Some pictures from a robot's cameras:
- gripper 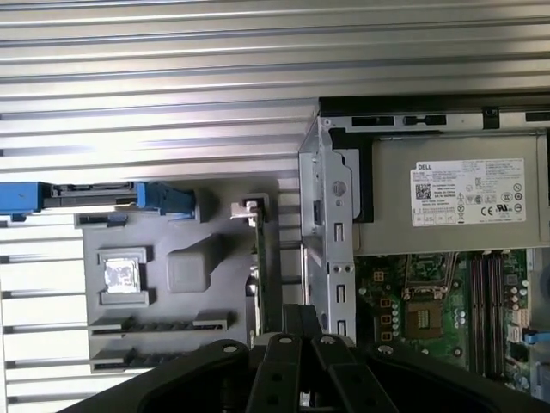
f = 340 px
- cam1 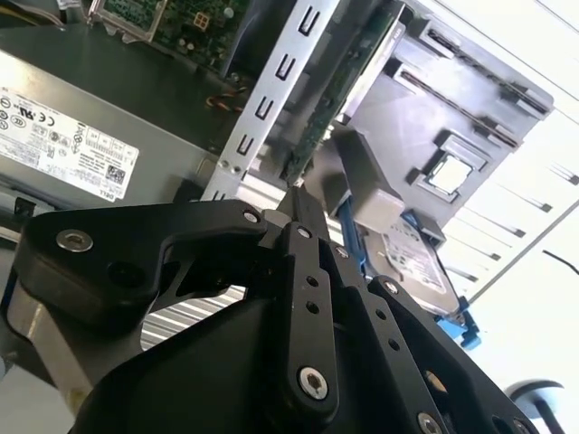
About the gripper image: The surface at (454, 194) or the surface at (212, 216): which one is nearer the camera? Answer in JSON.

{"estimate": "surface at (454, 194)"}

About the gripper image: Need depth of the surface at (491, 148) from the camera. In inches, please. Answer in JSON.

{"estimate_in": 8.8}

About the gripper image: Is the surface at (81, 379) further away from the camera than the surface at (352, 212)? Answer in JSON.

{"estimate": true}

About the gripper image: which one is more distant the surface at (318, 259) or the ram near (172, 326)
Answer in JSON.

{"estimate": "ram near (172, 326)"}

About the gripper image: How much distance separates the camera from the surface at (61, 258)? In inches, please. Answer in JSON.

{"estimate_in": 14.9}

